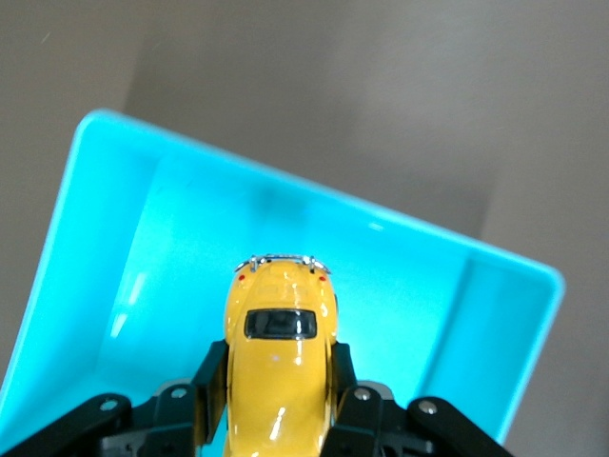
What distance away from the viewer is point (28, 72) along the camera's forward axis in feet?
1.05

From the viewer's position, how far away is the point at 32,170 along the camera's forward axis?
0.33 metres

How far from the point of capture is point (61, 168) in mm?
327

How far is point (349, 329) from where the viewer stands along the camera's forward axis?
0.34 m

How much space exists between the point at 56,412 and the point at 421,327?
0.30m

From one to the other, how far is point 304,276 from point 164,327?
23.7 centimetres

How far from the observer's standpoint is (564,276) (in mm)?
333

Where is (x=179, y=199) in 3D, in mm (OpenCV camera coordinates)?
(-114, -27, 329)

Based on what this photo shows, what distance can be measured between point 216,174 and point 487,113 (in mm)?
245

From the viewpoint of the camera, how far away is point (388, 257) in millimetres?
331

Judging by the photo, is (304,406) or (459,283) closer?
(304,406)

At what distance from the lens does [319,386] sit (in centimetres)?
13.5

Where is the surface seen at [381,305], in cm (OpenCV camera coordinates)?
(6.7, 6.8, 33.4)

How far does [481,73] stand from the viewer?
0.32 metres

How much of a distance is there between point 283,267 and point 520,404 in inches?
12.54

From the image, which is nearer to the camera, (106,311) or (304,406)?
(304,406)

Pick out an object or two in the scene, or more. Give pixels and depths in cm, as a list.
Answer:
- yellow beetle car (281, 362): 13.2 cm
- turquoise bin (144, 239): 33.2 cm

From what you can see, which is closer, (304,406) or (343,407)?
(343,407)
